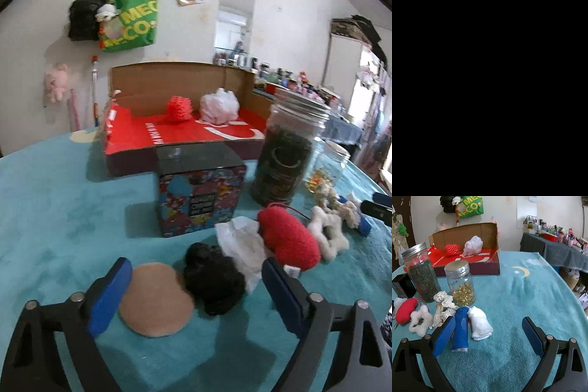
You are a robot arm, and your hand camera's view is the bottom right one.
I want to know how far the teal blanket located at x=526, y=301 is from the camera. Measure in mm.
Answer:
174 millimeters.
Find the distance between the spot at pixel x=513, y=241 and the camera. Measure in mm.
Answer:
1148 millimeters.
what is distance of the blue roll located at x=461, y=329 to the camera
Measure in mm.
Answer:
120 millimeters.
How much distance separates the camera from the spot at pixel x=462, y=339 (mm)?
Answer:
110 millimeters.
Which is the closer of the two, the spot at pixel x=553, y=245 or the spot at pixel x=464, y=353?
Answer:
The spot at pixel x=464, y=353.
So which is further, the spot at pixel x=471, y=329 or the spot at pixel x=498, y=243?
Answer:
The spot at pixel x=498, y=243.
What is the depth value of the spot at pixel x=479, y=327 (mm)?
Answer:
118 millimeters.
